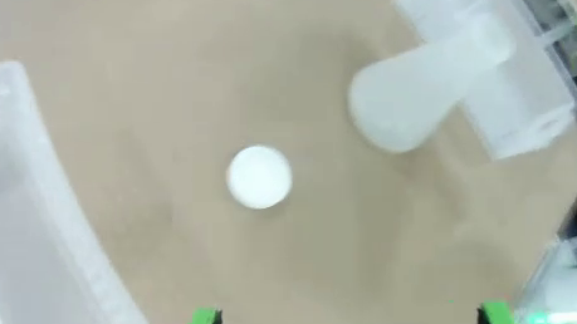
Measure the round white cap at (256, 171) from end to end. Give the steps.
True size ≈ 5.5 cm
Edge pixels: (245, 148), (273, 205)
Size in the image = sqrt((273 - 245)^2 + (205 - 148)^2) = 64 px
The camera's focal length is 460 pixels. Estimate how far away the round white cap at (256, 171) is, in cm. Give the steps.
Distance = focal length * true size / size in the image = 460 * 5.5 / 64 = 39.5 cm
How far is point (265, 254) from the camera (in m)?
0.373
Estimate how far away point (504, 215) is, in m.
0.581
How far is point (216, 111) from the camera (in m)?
0.386
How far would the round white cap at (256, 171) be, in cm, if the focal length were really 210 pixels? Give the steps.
Distance = focal length * true size / size in the image = 210 * 5.5 / 64 = 18.0 cm
